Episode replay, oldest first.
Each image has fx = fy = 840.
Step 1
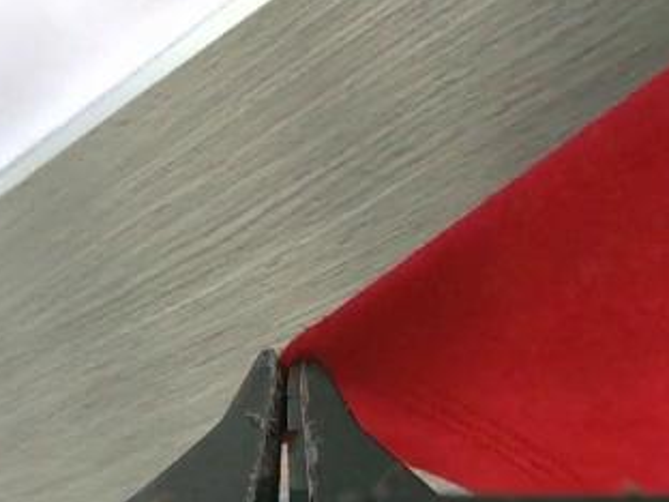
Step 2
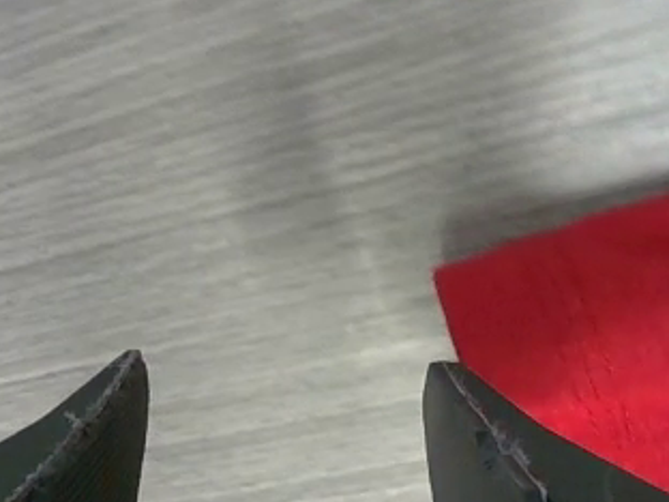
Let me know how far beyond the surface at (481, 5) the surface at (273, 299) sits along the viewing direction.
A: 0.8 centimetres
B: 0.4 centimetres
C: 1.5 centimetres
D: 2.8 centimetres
D
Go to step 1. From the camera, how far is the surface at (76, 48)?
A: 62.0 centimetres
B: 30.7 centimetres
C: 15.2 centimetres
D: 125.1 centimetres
B
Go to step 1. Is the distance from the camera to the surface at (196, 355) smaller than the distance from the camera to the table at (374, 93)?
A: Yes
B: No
B
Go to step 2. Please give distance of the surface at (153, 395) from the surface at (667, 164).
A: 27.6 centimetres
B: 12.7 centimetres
B
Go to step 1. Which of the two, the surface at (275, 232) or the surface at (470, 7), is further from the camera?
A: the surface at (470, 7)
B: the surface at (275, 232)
B
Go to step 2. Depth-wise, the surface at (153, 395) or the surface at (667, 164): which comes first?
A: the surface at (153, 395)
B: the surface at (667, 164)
B
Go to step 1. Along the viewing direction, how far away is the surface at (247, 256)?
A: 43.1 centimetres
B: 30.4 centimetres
B
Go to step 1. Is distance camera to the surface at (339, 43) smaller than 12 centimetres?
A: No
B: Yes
A
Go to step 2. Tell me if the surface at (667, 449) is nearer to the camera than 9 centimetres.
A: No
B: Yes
A
